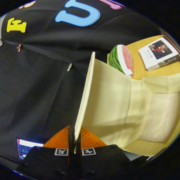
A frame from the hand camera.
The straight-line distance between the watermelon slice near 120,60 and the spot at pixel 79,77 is 68.9 centimetres.
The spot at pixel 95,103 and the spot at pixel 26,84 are 87.6 centimetres apart.
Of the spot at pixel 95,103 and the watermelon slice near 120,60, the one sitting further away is the watermelon slice near 120,60.
